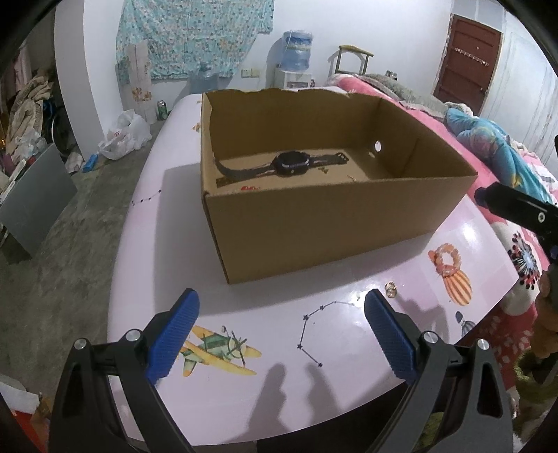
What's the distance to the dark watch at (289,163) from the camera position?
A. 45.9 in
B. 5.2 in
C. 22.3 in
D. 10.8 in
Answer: D
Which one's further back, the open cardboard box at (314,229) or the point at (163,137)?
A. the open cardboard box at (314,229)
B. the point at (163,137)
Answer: B
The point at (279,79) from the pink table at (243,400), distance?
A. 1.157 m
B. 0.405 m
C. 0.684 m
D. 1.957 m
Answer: D
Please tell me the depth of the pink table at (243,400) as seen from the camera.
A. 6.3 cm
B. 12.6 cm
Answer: B
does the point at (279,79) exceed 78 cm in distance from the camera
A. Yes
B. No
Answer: A
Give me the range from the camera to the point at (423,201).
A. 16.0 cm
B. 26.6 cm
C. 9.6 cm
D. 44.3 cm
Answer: A
